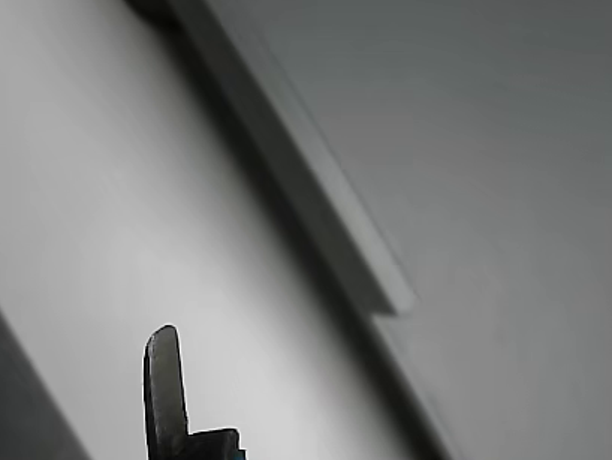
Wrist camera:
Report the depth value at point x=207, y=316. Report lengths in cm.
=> approx. 29.0 cm
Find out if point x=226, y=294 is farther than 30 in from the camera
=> no
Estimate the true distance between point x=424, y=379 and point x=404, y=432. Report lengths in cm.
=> approx. 5.0 cm
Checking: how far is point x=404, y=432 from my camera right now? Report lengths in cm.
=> approx. 30.3 cm
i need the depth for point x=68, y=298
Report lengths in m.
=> approx. 0.279 m
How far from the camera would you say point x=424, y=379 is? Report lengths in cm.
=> approx. 25.9 cm
